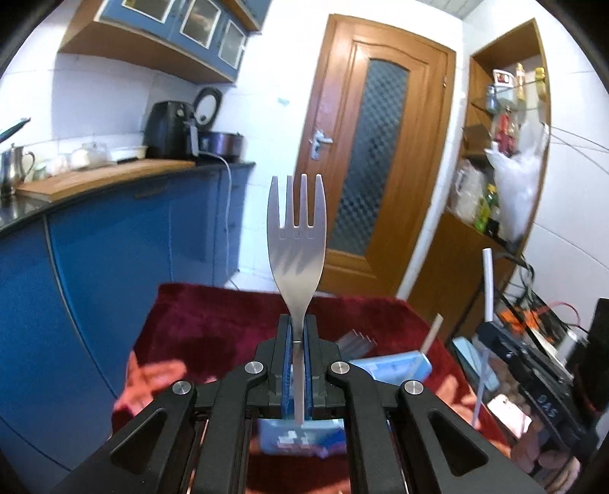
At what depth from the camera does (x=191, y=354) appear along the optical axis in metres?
0.309

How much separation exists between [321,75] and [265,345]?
1491 mm

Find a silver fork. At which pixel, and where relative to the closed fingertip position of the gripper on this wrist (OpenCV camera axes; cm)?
[297, 235], offset (-0.1, -4.8, -0.5)

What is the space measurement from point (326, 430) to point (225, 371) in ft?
0.629

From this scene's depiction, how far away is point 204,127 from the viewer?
1192mm

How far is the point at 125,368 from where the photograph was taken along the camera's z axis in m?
0.588

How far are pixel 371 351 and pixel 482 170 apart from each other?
47.55 inches

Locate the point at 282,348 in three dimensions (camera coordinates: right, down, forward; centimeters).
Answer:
(-0.7, 3.6, 9.1)

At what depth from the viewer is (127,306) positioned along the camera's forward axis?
588 mm

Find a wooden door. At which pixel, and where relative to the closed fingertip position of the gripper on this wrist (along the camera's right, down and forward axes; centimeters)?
[365, 171], offset (39.2, -56.2, 115.8)

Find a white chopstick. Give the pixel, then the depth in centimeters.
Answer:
[432, 334], 23.2 centimeters

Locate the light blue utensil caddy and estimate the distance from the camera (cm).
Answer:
(396,366), 24.1 cm

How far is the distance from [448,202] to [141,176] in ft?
4.707

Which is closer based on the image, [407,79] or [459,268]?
[459,268]

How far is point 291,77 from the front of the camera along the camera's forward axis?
3.649 feet

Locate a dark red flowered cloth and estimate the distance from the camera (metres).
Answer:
(212, 323), 0.379 metres

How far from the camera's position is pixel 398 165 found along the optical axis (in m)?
1.241

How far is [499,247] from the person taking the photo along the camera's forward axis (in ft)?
2.194

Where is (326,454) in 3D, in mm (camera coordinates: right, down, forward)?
(31, 232, 207)

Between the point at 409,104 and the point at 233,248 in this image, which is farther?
the point at 233,248

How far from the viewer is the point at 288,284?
0.127 metres

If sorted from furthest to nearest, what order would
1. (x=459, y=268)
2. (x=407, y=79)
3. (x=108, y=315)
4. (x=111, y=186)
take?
1. (x=407, y=79)
2. (x=459, y=268)
3. (x=108, y=315)
4. (x=111, y=186)
